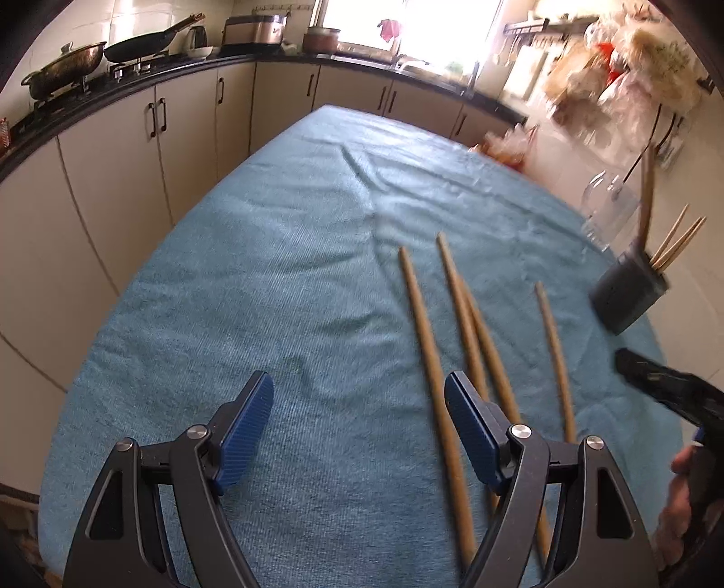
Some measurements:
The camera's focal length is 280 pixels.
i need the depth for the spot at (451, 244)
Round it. 23 centimeters
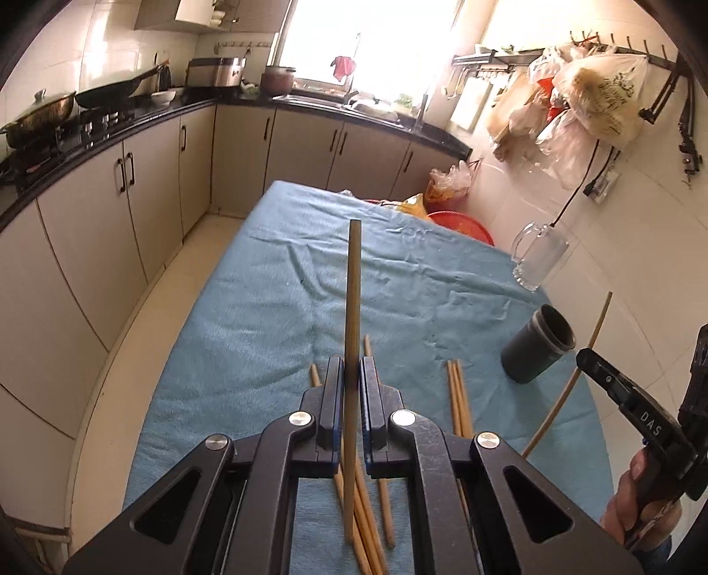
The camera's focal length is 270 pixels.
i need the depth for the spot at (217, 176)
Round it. 140 centimeters
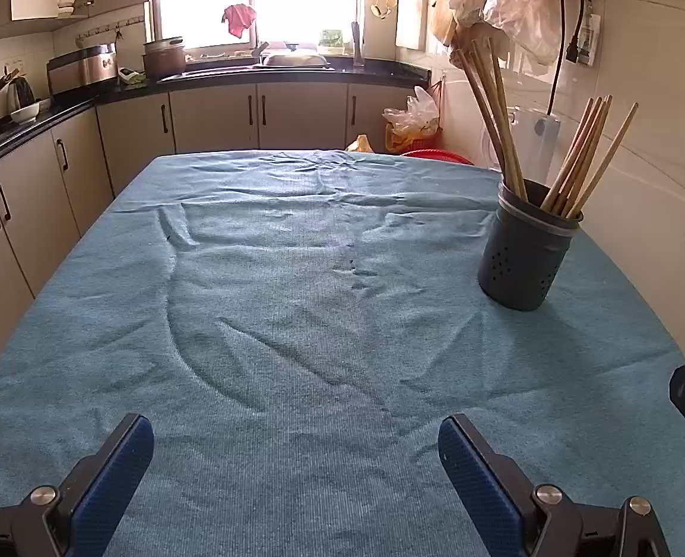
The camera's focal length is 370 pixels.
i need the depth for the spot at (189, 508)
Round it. 15 centimeters
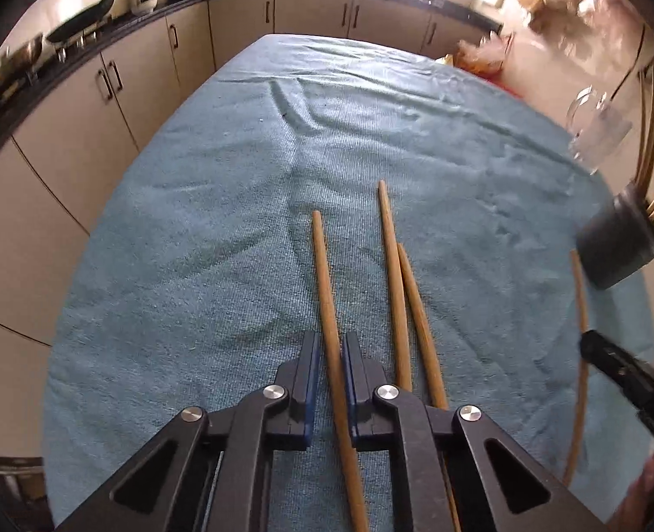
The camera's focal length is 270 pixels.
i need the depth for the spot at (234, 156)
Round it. 18 centimeters
